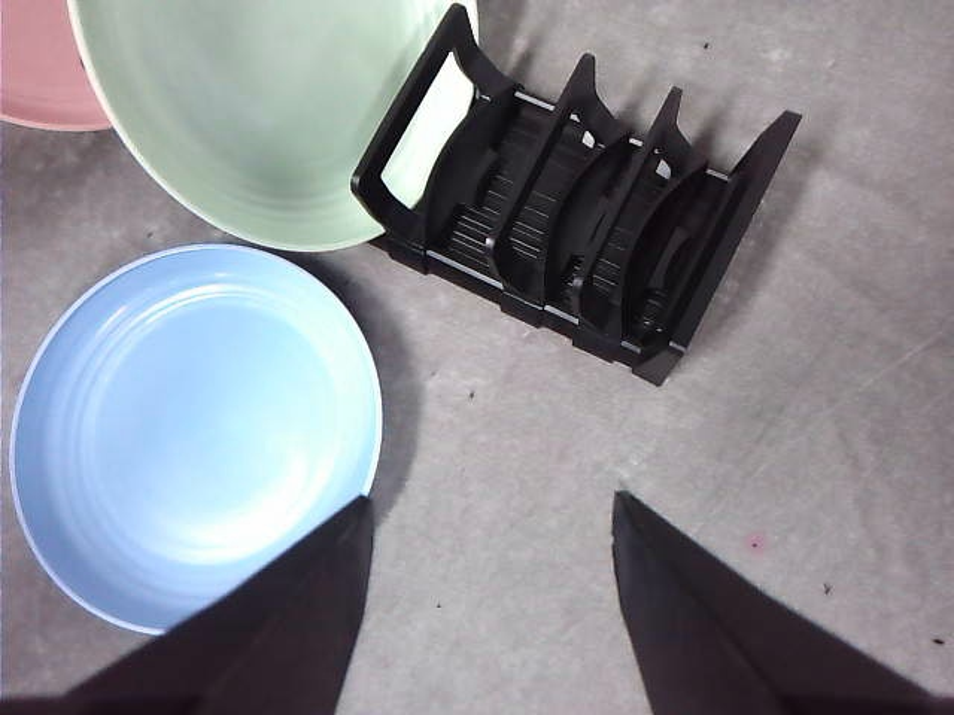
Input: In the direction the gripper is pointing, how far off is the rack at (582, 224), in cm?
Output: 24.7
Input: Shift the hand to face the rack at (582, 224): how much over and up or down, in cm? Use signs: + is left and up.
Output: [-4.8, +0.9]
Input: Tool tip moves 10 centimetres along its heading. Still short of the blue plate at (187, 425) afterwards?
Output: yes
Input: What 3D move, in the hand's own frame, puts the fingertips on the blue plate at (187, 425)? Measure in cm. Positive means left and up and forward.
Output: [+16.4, -9.6, +22.4]
